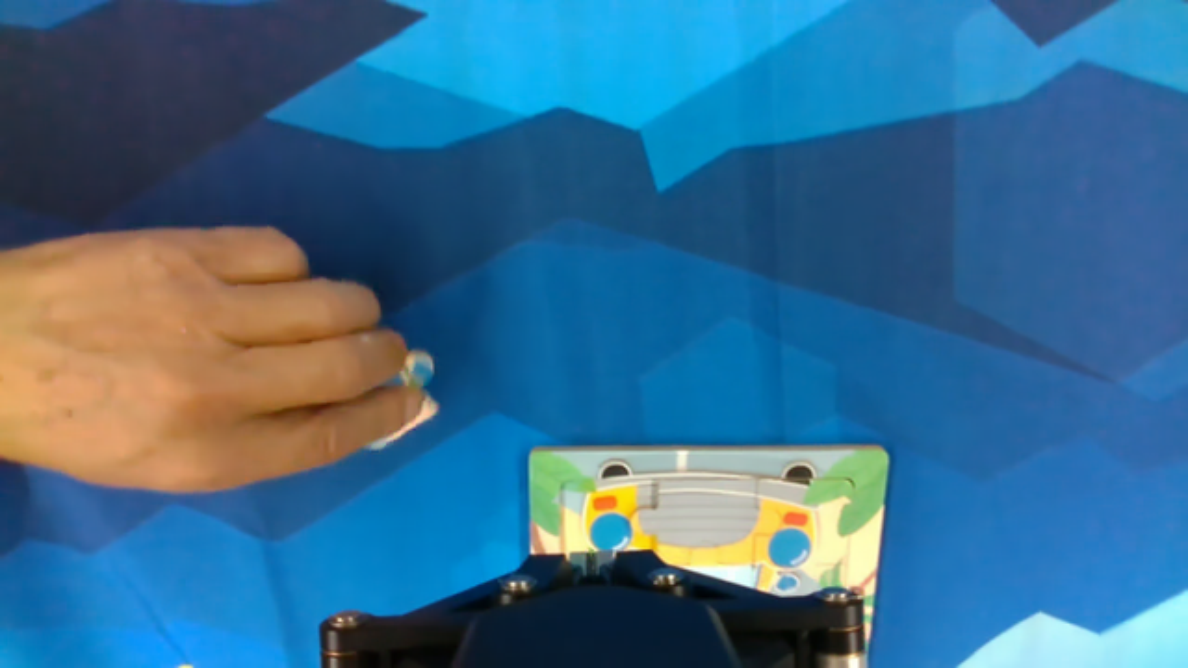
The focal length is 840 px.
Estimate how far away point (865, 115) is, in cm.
30.7
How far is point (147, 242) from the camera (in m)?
0.233
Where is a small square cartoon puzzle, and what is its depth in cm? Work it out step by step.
Location: (756, 516)
Edge pixels: (532, 504), (881, 540)
Apparent span = sqrt((881 - 532)^2 + (540 - 504)^2) = 351 px
Physical span: about 14.9 cm
Depth = focal length * physical span / apparent span = 840 * 14.9 / 351 = 35.7 cm
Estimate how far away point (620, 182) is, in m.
0.312
